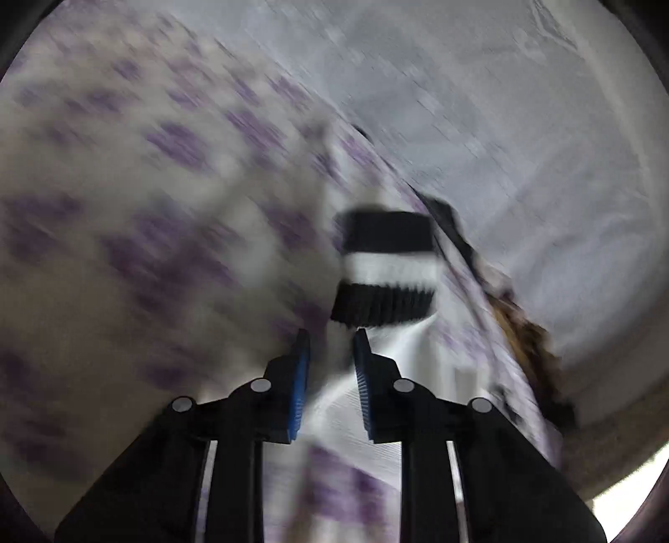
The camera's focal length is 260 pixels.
Is the gap between the camera and point (449, 334) smaller than 100 mm?
nope

Less than 600 mm from the camera: is that where point (515, 194) is?
yep

Please tell me the depth of point (452, 114) as seen from the camera. Use millimeters.
roughly 366 mm

Depth of point (398, 122) from the viewer? Use millimeters.
roughly 404 mm

What's the distance from my viewpoint to point (520, 310)? Use millimeters.
roughly 521 mm

Roughly how far is point (293, 455) from point (452, 114) in the actual scene? Use millimeters.
roughly 519 mm

How much farther away does point (407, 119) sit than point (293, 455)? Use millimeters.
roughly 311 mm

Point (449, 334) and point (407, 119): distance? Use millimeters.
roughly 375 mm

